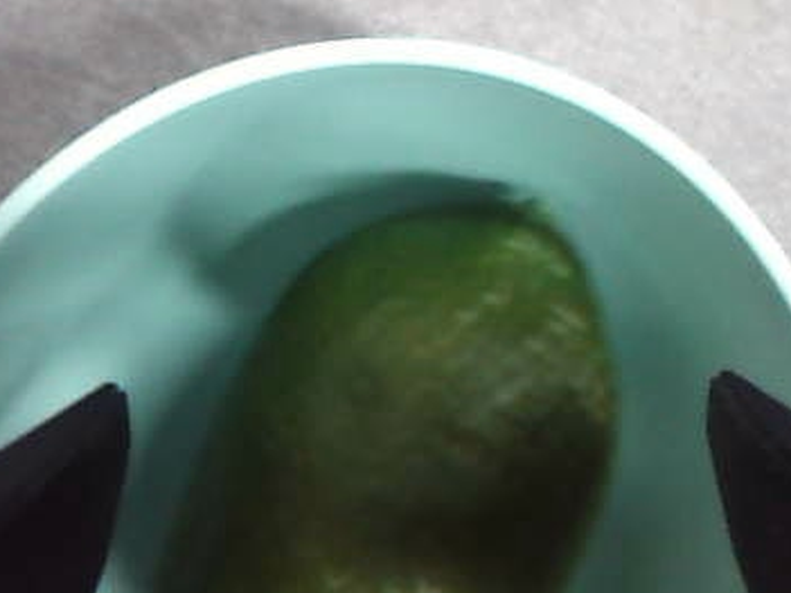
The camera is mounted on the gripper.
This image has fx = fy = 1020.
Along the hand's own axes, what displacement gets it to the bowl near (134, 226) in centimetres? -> 4.2 cm left; 1.2 cm up; 2.7 cm forward
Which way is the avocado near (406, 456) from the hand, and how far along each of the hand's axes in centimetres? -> 0.3 cm left; 0.6 cm down; 0.1 cm back
